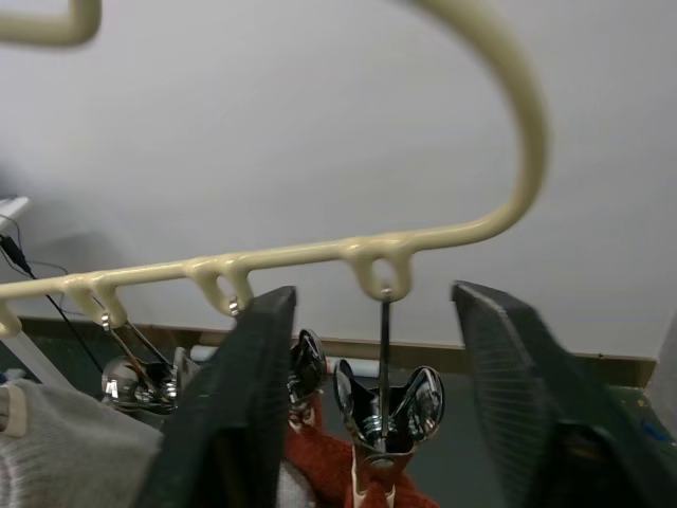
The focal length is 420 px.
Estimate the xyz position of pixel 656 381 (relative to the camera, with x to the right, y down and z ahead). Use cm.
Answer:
(70.5, 28.8, 90.4)

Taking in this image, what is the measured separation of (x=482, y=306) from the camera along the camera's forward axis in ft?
0.292

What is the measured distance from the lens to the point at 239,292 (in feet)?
0.470

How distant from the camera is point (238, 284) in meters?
0.143

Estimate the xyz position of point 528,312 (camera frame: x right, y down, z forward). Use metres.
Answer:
(0.037, 0.012, 0.080)

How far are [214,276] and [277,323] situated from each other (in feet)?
0.236

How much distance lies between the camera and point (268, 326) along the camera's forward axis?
0.079m

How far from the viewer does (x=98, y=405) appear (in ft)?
0.381

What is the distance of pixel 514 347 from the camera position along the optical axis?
0.072 m

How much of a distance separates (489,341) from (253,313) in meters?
0.048

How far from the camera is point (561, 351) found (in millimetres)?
70

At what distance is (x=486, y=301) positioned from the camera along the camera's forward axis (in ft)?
0.290

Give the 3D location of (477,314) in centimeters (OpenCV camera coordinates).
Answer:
(3.1, 1.4, 9.2)

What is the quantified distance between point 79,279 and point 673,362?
1070mm

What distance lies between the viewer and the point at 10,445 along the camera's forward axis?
0.328ft
